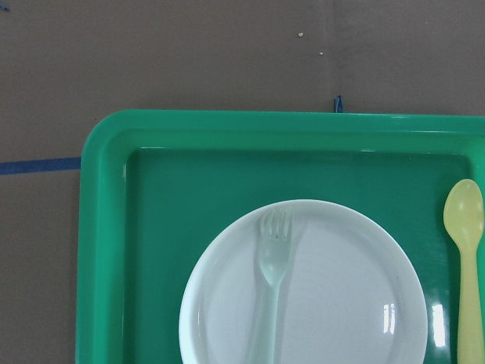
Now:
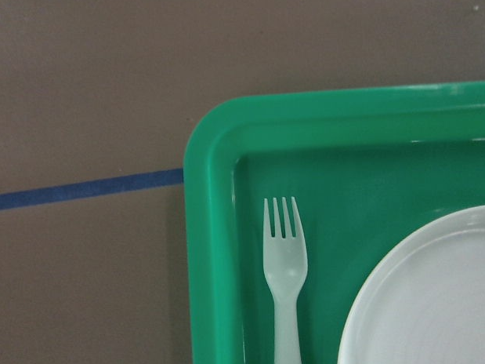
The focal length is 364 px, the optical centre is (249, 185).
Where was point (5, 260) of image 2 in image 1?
out of view
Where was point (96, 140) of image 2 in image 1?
out of view
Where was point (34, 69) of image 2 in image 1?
out of view
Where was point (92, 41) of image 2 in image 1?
out of view
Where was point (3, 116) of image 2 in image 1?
out of view
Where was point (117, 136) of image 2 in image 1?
out of view
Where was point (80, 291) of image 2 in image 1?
out of view
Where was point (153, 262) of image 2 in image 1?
out of view
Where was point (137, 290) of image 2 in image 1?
out of view
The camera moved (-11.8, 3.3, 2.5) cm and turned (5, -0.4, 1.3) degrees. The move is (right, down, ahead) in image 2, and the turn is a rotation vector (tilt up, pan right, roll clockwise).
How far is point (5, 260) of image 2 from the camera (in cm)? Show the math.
In image 1: out of view, so can't triangulate
Estimated depth ≈ 23.3 cm
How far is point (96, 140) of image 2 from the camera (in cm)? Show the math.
In image 1: out of view, so can't triangulate
Estimated depth ≈ 23.5 cm
